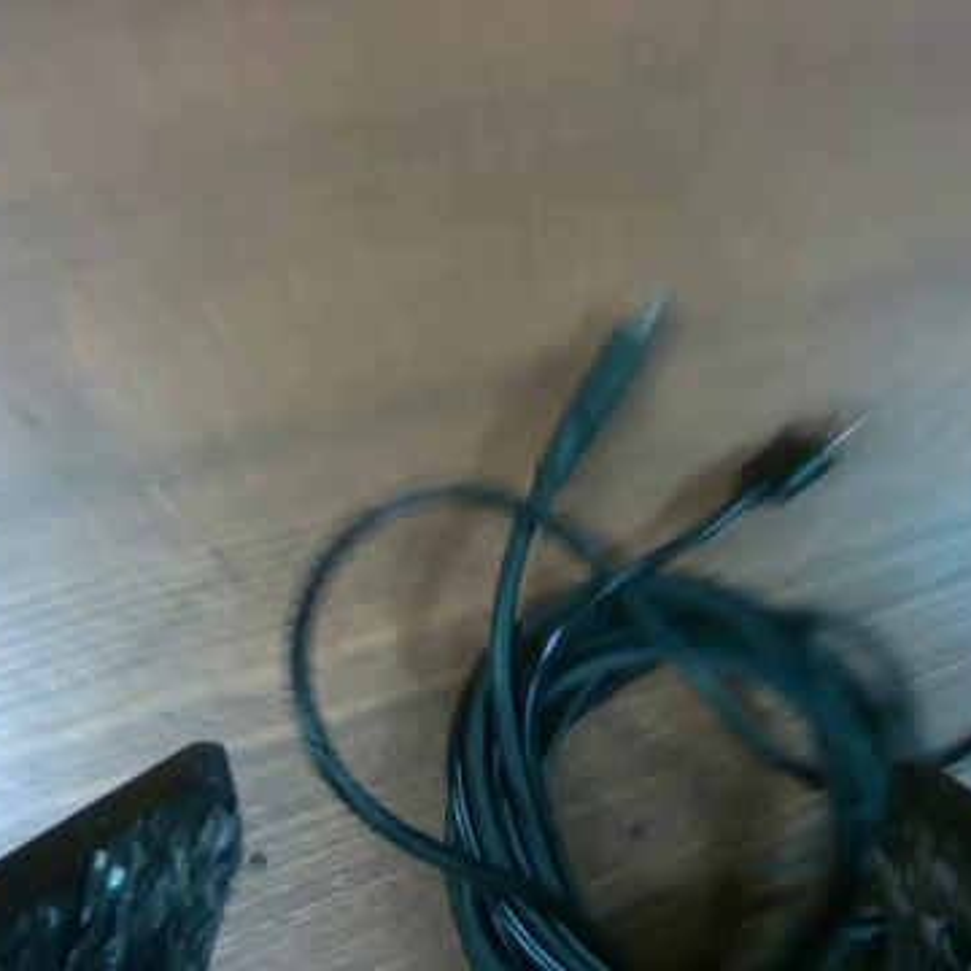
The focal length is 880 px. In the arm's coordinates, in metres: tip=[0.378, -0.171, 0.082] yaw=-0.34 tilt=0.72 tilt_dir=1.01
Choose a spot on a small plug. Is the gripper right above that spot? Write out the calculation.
Small plug: pixel (788, 467)
Spot straight below the gripper: (487, 755)
Error right in the image ≈ 0.071 m
Error up in the image ≈ 0.066 m
Image right, in the arm's axes = (cos(yaw), sin(yaw)) = (cos(-0.34), sin(-0.34)) = (0.943, -0.333)
Image up, in the arm's axes = (-sin(yaw), cos(yaw)) = (0.333, 0.943)
Move = error right × image right + error up × image up = 0.071 × (0.943, -0.333) + 0.066 × (0.333, 0.943) = (0.089, 0.039) m
New position = tip + move = (0.378, -0.171) + (0.089, 0.039) = (0.467, -0.132) m
Distance to move = √(0.089² + 0.039²) = 0.097 m
Lined up (within 0.02 m)? 0.097 ≥ 0.02, so no
